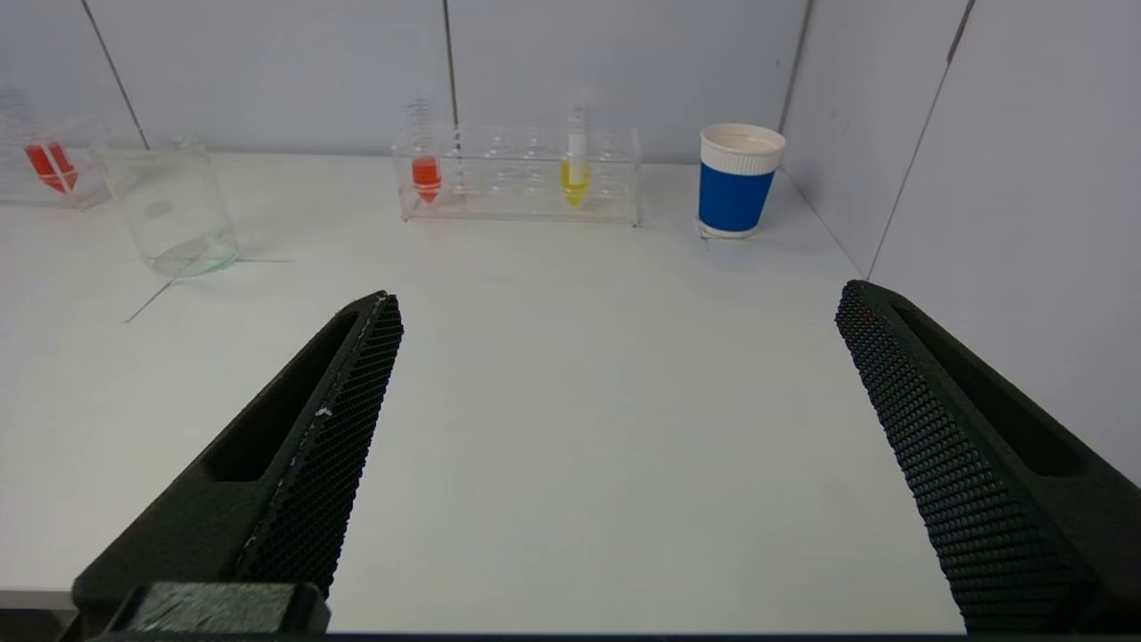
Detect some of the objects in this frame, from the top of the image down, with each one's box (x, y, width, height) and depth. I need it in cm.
tube with red liquid: [408, 91, 34, 112]; 56.9 cm
tube with yellow liquid: [561, 103, 29, 106]; 55.5 cm
clear test tube rack: [0, 118, 109, 92]; 56.4 cm
blue paper cup: [698, 124, 87, 114]; 51.1 cm
clear test tube rack: [392, 125, 248, 101]; 59.8 cm
clear plastic beaker: [93, 129, 145, 149]; 44.1 cm

